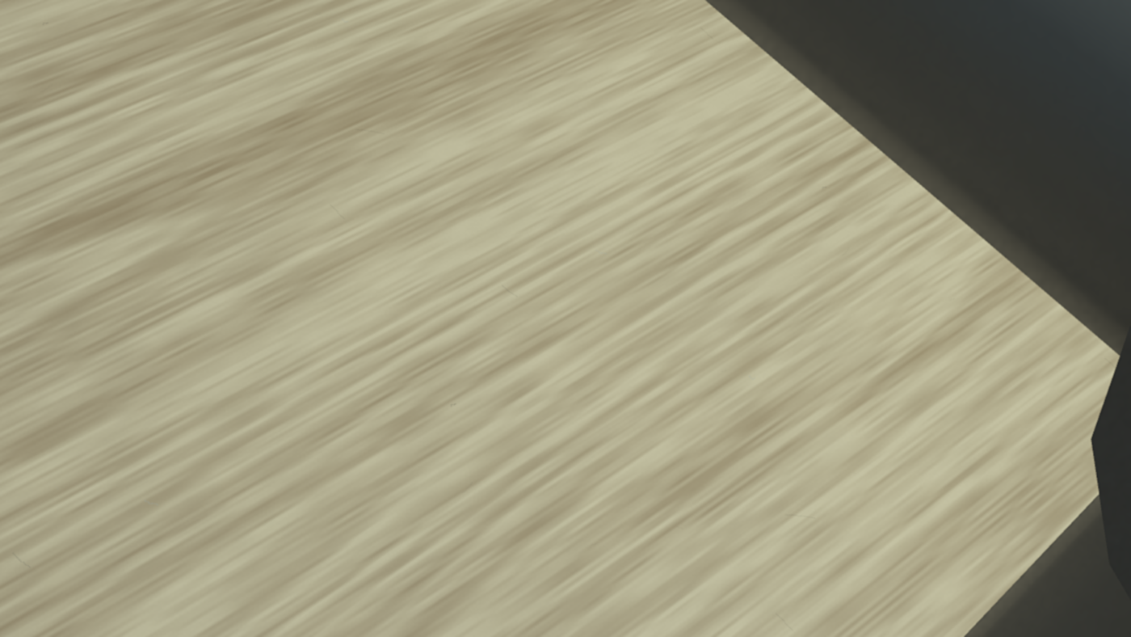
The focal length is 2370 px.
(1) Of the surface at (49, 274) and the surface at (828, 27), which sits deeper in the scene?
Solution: the surface at (49, 274)
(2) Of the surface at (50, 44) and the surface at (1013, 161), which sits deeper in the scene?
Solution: the surface at (50, 44)
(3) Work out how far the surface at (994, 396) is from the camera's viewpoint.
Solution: ~795 mm
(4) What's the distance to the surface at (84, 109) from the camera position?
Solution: ~758 mm
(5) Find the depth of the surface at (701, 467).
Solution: ~730 mm
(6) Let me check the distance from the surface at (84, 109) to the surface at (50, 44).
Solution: ~32 mm
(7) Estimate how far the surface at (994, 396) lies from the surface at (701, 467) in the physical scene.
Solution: ~123 mm
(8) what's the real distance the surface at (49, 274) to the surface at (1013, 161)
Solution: ~442 mm
